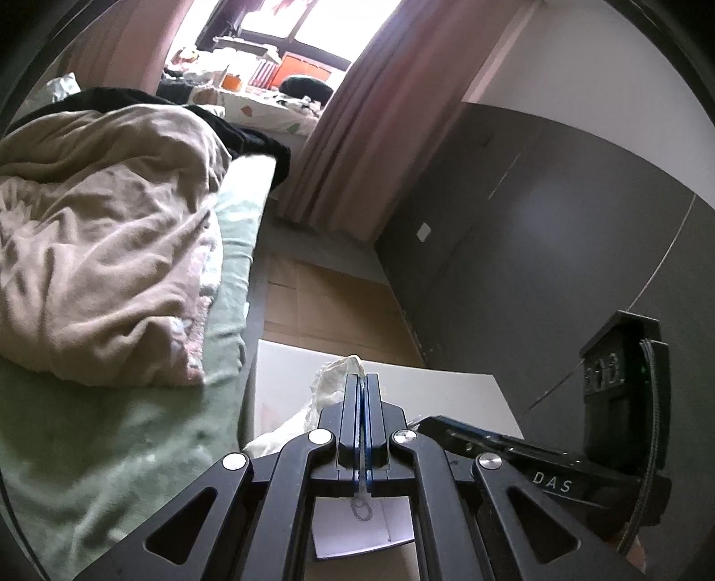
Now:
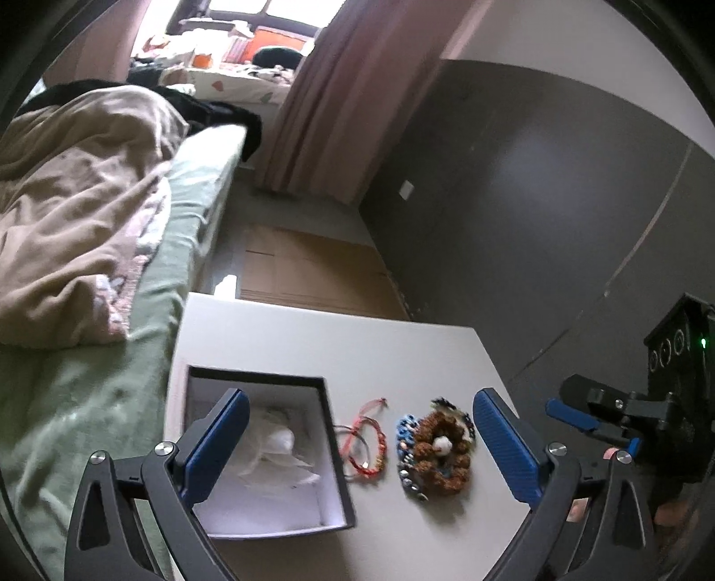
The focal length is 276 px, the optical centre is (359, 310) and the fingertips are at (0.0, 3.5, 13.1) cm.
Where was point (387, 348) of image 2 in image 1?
[420, 393]
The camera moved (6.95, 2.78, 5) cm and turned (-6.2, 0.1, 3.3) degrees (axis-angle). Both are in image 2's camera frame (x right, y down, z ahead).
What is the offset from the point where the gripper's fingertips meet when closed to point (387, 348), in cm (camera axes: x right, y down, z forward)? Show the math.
Same point in image 1: (420, 393)
Lens distortion: too large to triangulate
Estimated depth ≈ 33.6 cm
Right of the camera = (x - centre x) · depth / focal length = (387 - 359) · 33.6 / 276 = 3.4 cm
Down from the camera = (y - centre y) · depth / focal length = (348 - 310) · 33.6 / 276 = 4.6 cm
Offset = (right, down, depth) - fingertips = (3.4, 4.6, 33.6) - (0.0, 3.5, 13.1) = (3.4, 1.1, 20.5) cm
Would the fingertips close on that exact spot? no
